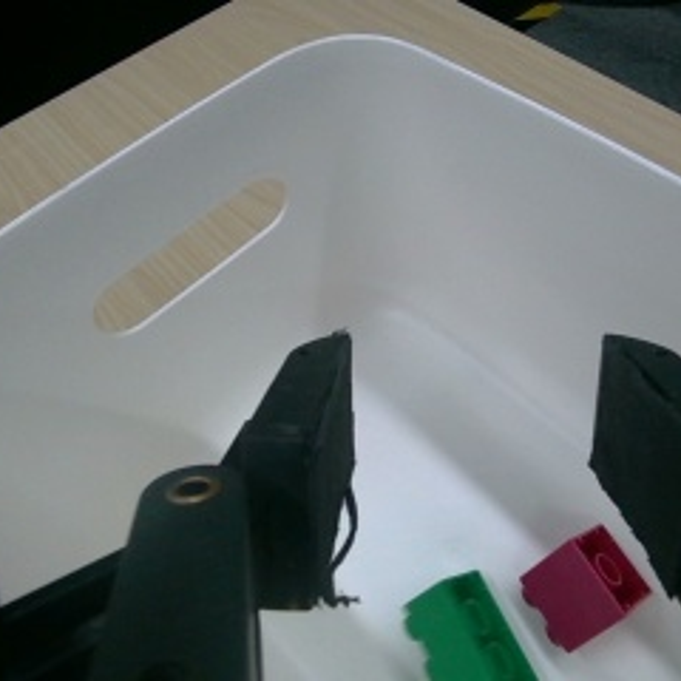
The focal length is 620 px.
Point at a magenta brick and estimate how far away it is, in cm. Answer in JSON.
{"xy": [585, 583], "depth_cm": 22.2}
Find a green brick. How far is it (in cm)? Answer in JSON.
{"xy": [466, 628], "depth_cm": 22.2}
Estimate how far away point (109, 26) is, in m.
0.512
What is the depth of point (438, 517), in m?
0.264
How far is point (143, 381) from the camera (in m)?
0.236
